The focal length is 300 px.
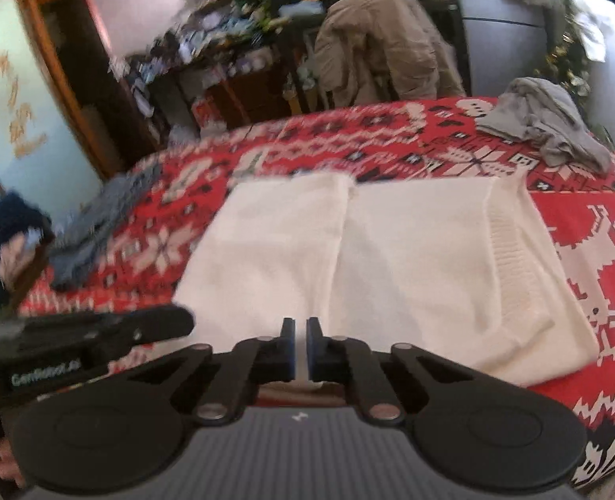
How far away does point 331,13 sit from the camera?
33.66 inches

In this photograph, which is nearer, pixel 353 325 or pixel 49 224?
pixel 353 325

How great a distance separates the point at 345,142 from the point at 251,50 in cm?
162.0

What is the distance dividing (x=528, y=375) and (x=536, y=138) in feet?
0.99

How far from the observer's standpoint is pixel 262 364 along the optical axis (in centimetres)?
8.5

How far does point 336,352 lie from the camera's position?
91 mm

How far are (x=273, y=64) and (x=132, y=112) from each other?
1097mm

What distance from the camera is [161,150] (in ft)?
6.42

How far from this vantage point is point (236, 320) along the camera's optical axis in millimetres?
187

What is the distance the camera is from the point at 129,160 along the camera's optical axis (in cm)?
207.5

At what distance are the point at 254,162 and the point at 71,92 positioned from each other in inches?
69.99

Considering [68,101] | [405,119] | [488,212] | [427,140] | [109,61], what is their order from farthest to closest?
[109,61] > [68,101] > [405,119] > [427,140] > [488,212]

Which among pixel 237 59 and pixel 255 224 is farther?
pixel 237 59

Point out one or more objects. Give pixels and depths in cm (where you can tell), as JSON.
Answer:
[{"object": "tan jacket", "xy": [382, 52], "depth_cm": 90.1}, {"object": "shelf", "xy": [215, 40], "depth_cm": 143.8}, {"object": "grey crumpled cloth", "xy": [549, 115]}, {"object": "white sweater", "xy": [390, 262], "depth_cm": 20.0}]

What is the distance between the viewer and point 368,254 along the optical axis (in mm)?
210

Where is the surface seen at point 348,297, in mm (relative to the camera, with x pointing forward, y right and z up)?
(192, 27, -31)

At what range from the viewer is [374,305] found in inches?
7.14

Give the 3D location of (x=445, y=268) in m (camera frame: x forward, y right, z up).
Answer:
(0.183, 0.093, -0.012)
